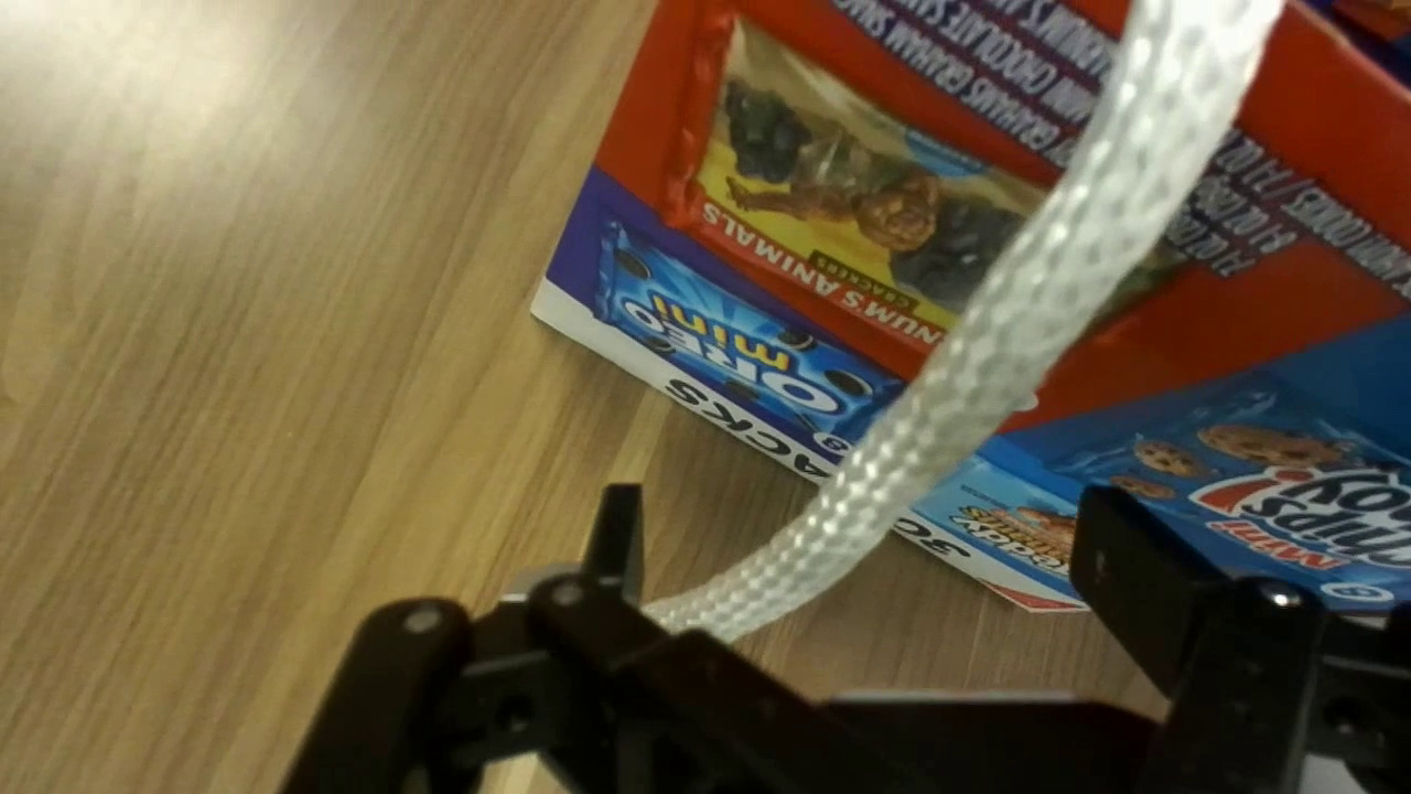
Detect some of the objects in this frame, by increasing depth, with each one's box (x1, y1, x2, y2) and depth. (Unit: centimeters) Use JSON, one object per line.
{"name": "white braided rope", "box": [648, 0, 1283, 640], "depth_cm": 8.3}
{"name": "snack variety box", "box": [534, 0, 1411, 613], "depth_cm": 15.9}

